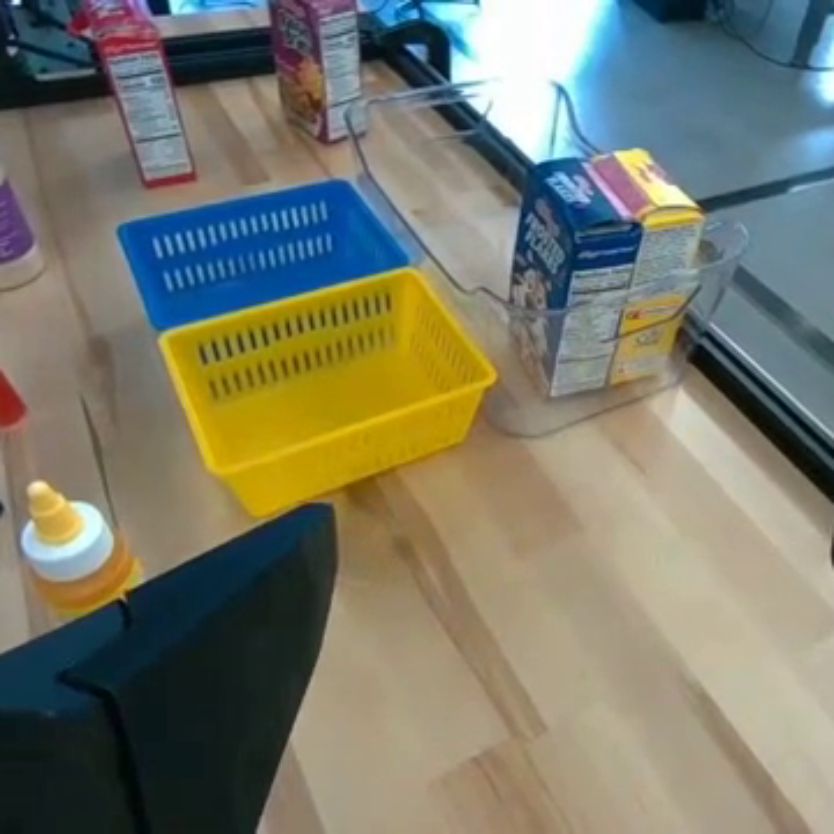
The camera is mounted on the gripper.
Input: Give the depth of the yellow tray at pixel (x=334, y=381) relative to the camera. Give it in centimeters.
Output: Depth: 46.7 cm.
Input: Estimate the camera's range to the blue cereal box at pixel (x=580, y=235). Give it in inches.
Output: I'd say 15.2 in.
